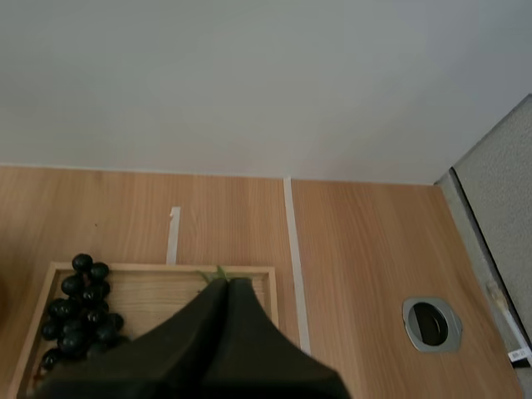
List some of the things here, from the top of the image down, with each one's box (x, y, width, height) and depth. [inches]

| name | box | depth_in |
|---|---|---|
| black grape bunch | [40, 254, 89, 118] | 12.4 |
| wooden tray | [8, 263, 270, 135] | 14.9 |
| brush | [486, 281, 46, 85] | 17.6 |

